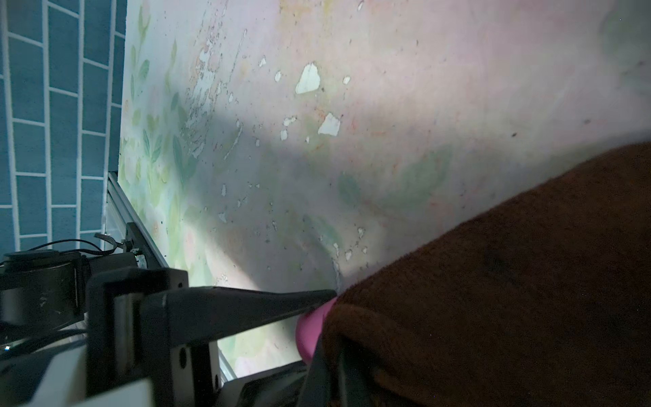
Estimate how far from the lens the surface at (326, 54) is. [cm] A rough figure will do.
14 cm
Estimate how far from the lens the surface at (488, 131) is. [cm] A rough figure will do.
9 cm
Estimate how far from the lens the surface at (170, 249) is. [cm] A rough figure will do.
32 cm
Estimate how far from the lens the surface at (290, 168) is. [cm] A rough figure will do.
16 cm
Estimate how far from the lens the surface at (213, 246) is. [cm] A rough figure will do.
24 cm
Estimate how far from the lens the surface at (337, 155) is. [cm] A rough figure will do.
14 cm
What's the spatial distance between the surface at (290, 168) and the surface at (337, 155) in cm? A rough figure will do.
4 cm
